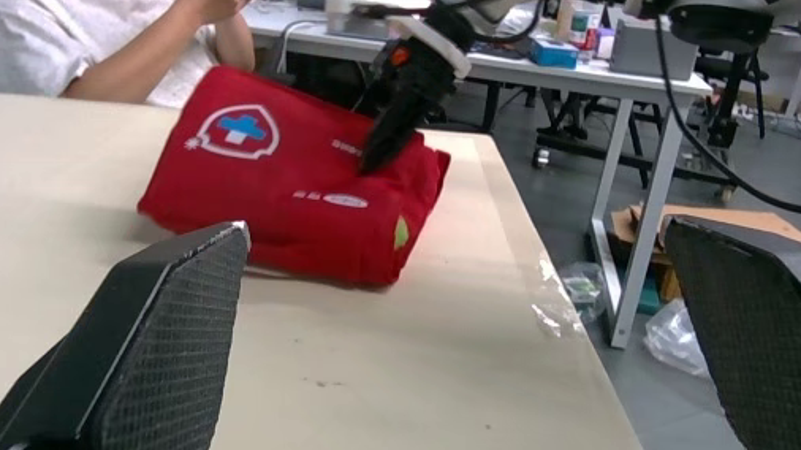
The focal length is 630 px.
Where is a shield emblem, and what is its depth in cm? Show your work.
Position in the image: (242, 130)
Opposite edges: (198, 132), (277, 132)
Size in pixels = 277 − 198 = 79 px
Physical size ≈ 5.3 cm
Depth = focal length × physical size / size in pixels = 630 × 5.3 / 79 = 42.3 cm
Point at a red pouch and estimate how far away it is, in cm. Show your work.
Position in the image: (263, 154)
Opposite edges: (168, 138), (422, 228)
Size in pixels = √((422 − 168)² + (228 − 138)²) = 269 px
Physical size ≈ 18.2 cm
Depth = focal length × physical size / size in pixels = 630 × 18.2 / 269 = 42.6 cm
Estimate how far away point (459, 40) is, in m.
0.454
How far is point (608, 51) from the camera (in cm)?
135.6
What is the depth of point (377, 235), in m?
0.394
